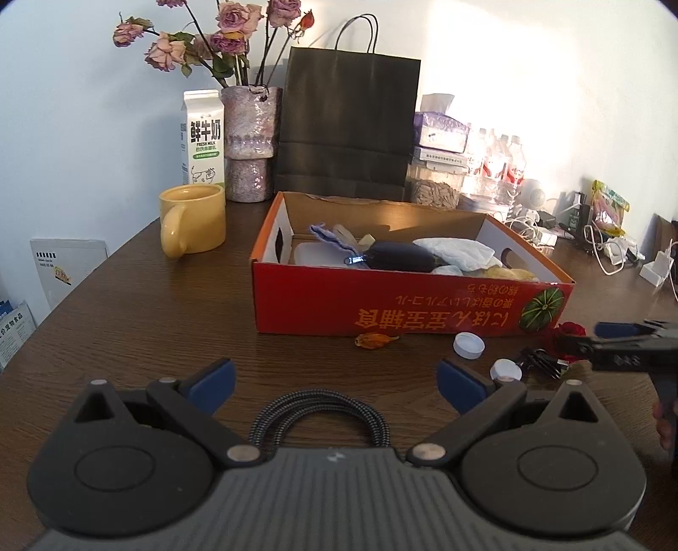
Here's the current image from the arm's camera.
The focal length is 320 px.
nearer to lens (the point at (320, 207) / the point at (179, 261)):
The point at (179, 261).
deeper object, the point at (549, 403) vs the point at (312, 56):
The point at (312, 56).
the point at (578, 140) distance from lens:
63cm.
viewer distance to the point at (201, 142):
50cm.
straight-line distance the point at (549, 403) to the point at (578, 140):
94cm.
